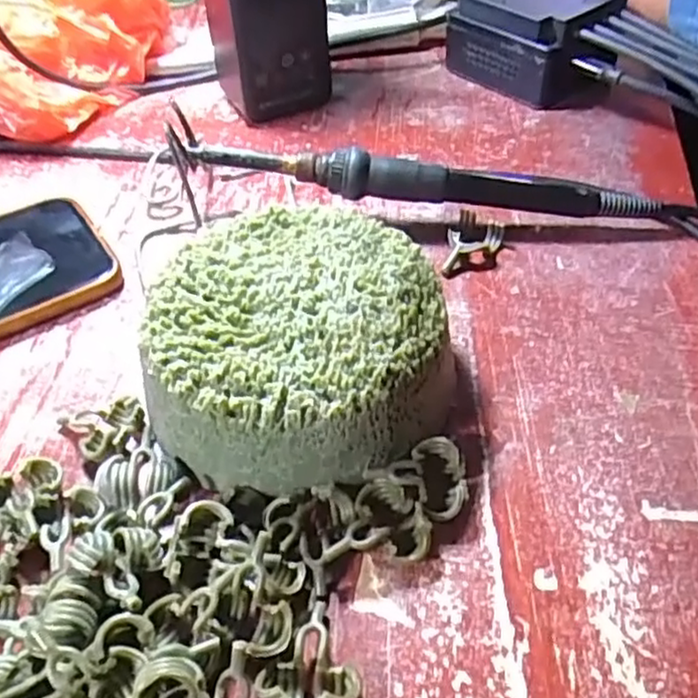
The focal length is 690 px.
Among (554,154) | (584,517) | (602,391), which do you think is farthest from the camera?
(554,154)

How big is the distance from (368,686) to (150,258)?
20.7 cm

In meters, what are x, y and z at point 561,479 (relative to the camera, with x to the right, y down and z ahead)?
(0.070, 0.043, 0.227)

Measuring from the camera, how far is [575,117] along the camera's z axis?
0.387 metres

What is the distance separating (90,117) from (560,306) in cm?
29.4

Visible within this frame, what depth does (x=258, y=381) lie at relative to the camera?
0.208 metres

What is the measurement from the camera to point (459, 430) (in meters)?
0.243

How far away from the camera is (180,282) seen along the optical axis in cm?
23.7

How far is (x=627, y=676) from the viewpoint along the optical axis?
184 millimetres

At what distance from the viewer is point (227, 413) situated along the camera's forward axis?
206 millimetres

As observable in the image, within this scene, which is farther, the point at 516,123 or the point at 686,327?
the point at 516,123

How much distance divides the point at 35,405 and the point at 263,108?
0.220 m

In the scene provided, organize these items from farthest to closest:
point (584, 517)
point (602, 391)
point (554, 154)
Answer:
point (554, 154)
point (602, 391)
point (584, 517)

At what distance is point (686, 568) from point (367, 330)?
0.385 ft

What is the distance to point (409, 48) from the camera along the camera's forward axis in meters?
0.449

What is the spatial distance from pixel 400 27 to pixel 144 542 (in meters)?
0.366

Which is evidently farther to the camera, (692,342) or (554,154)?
(554,154)

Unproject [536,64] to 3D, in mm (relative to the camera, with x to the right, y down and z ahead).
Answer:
(102, -154, 377)

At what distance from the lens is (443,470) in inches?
8.99

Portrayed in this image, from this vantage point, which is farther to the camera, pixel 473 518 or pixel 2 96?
pixel 2 96

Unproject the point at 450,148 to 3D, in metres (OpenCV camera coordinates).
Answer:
(0.054, -0.107, 0.372)

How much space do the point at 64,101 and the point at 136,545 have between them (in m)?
0.283

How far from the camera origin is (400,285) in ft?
0.753
